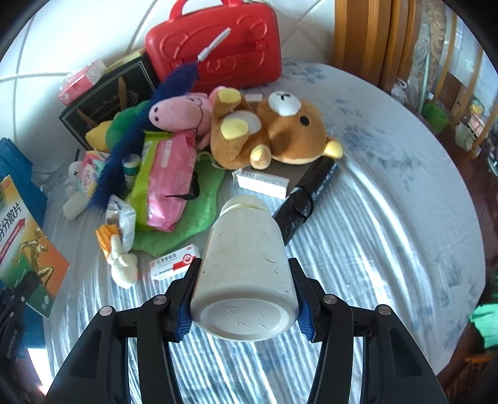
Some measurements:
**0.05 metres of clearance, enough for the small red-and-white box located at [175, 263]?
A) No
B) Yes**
B)

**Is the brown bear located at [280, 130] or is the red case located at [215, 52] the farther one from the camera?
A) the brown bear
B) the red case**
B)

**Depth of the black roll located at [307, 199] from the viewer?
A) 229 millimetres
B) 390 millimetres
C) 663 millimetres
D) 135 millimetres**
A)

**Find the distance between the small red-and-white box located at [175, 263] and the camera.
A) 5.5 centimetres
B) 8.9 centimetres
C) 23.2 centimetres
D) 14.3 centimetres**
C)

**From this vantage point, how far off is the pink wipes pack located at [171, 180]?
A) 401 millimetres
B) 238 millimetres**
B)

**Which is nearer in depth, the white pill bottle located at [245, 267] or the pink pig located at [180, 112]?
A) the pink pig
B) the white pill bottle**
B)

